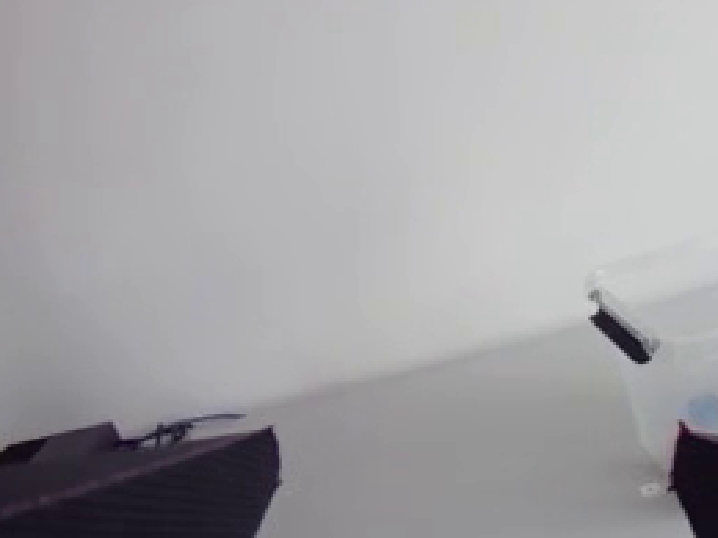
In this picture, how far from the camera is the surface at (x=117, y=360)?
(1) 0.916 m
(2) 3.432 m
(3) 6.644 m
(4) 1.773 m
(1)
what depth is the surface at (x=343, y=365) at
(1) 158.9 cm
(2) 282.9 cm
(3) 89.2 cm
(3)
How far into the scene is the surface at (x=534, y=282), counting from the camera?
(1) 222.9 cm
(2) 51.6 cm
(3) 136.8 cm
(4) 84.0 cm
(4)
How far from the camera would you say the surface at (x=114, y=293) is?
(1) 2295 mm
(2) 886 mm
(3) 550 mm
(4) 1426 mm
(2)
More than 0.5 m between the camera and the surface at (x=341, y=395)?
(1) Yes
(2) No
(1)
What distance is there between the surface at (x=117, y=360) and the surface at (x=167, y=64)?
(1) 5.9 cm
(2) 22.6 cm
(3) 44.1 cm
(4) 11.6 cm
(3)
